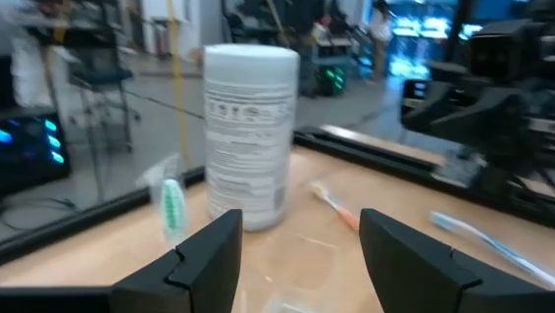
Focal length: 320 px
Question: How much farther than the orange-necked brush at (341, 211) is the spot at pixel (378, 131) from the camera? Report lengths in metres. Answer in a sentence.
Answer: It's 3.11 metres farther away.

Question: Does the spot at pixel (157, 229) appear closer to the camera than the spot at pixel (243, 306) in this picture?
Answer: No.

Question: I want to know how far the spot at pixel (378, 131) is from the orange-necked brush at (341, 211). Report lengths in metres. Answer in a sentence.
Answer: It's about 3.29 metres.

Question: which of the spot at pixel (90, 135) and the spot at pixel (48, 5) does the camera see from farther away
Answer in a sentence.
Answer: The spot at pixel (90, 135) sits farther back.

